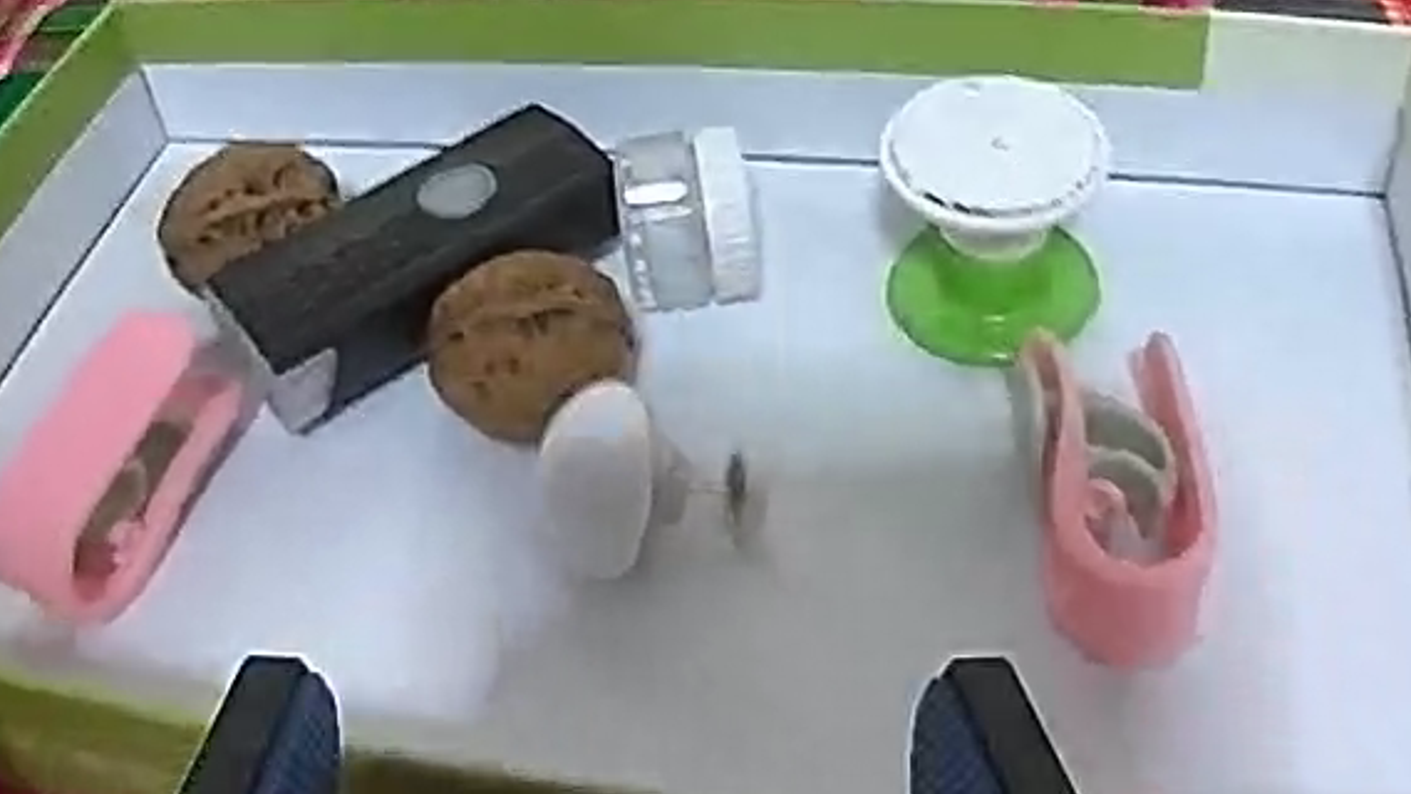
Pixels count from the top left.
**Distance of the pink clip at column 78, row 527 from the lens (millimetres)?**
202

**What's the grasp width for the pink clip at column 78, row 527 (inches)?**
1.0

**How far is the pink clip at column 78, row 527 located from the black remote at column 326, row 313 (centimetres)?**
4.9

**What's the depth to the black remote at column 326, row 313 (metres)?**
0.225

